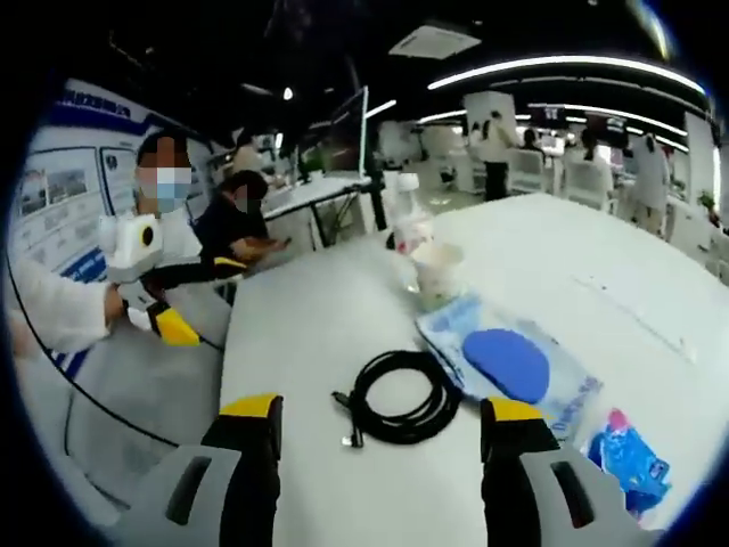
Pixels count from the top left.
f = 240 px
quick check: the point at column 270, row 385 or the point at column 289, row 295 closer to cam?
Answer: point at column 270, row 385
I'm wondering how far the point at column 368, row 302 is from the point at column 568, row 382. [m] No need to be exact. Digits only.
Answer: 0.30
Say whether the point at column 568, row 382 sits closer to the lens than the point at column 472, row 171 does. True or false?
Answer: True
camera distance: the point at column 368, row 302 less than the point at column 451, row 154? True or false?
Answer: True
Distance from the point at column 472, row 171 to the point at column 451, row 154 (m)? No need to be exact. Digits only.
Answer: 0.50
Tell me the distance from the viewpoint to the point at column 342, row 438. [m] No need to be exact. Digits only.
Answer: 0.19
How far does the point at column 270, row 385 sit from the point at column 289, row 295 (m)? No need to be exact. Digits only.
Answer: 0.21
